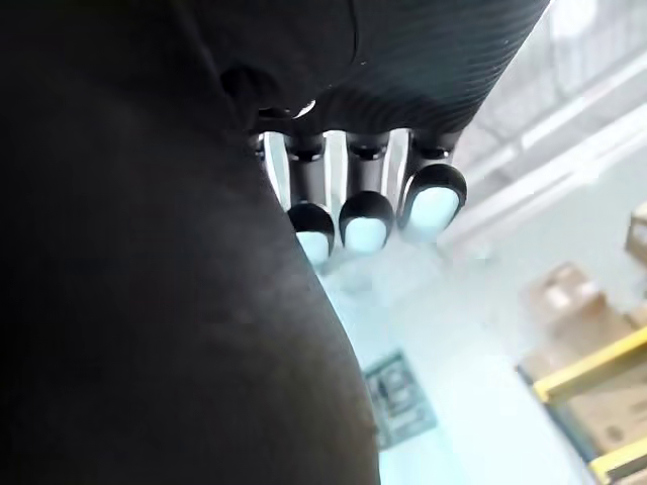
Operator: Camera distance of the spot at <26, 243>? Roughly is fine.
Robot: Around 4 cm
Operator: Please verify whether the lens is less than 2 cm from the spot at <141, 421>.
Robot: No
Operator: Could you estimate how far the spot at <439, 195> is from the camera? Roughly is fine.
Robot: Around 11 cm
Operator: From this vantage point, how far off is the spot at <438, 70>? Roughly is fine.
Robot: Around 7 cm
